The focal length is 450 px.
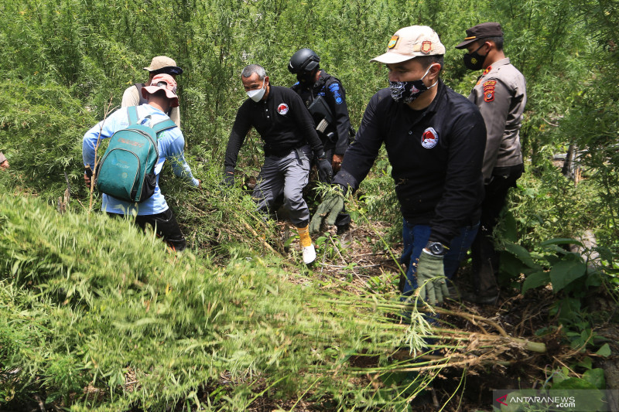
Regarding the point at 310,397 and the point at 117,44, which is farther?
the point at 117,44

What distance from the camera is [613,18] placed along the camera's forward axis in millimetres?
2564

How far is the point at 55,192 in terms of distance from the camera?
13.9ft

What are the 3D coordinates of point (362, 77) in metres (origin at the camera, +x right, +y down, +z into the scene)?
(0.66, -1.60, 5.56)

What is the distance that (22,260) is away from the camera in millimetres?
1802

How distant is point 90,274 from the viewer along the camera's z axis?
1.81m

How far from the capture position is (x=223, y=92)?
5102 mm

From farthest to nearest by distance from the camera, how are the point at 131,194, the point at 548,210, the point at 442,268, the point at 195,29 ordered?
the point at 195,29 → the point at 548,210 → the point at 131,194 → the point at 442,268

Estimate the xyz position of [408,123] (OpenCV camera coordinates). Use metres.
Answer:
(0.56, -0.47, 2.53)

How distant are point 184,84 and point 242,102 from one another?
0.67m

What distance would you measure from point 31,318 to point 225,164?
2.86m

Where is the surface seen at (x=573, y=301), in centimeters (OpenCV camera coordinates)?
(181, 66, 306)

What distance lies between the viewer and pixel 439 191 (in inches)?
100.0

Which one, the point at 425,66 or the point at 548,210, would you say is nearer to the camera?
the point at 425,66

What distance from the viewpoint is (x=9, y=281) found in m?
1.90

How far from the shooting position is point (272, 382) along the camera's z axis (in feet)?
7.00

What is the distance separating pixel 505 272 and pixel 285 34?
12.8ft

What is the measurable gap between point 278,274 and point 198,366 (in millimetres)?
563

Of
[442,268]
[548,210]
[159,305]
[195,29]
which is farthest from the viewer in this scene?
[195,29]

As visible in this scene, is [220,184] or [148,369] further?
[220,184]

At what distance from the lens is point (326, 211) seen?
2885mm

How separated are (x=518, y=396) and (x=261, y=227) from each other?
2566 mm

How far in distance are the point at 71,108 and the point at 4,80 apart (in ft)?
5.57
